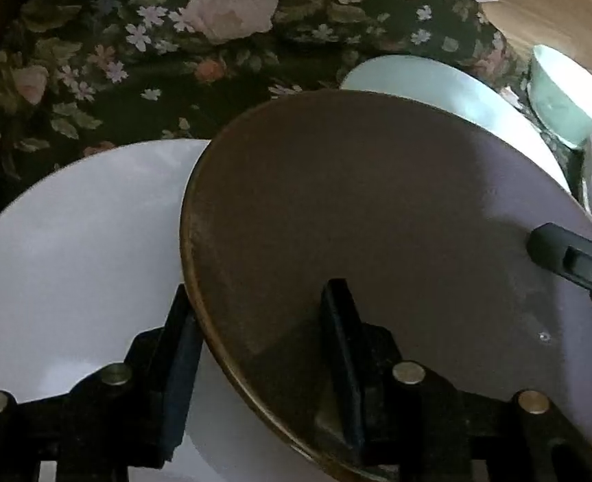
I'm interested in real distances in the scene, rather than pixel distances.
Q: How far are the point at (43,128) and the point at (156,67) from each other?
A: 3.0 in
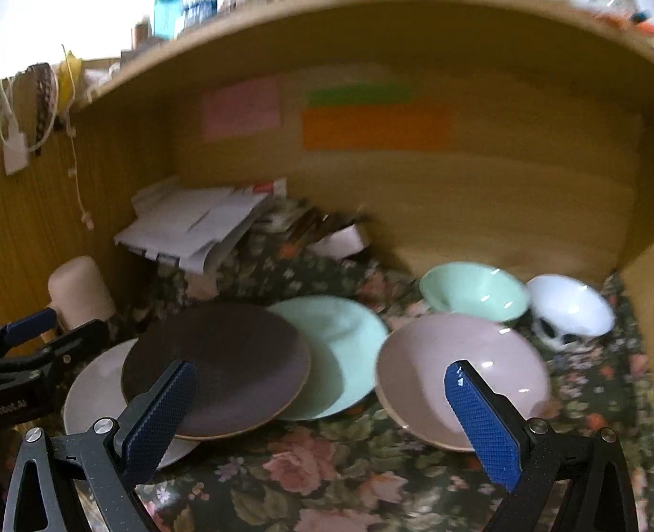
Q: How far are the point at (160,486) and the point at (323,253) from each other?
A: 12.6 in
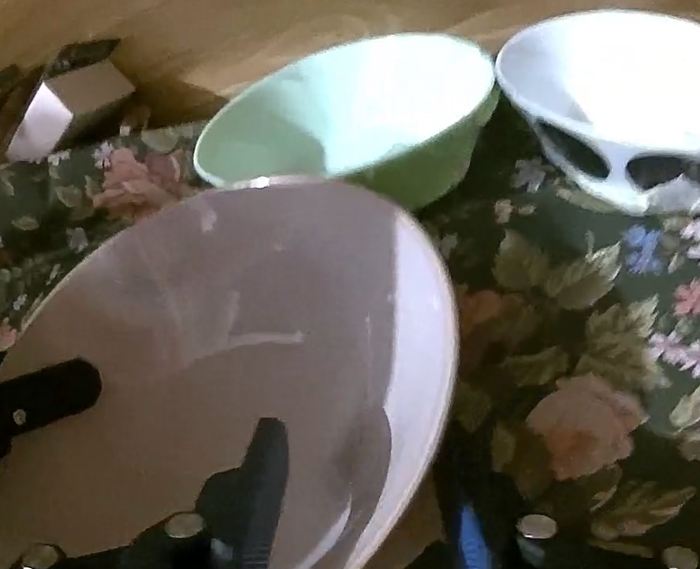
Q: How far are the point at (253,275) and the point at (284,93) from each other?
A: 5.6 in
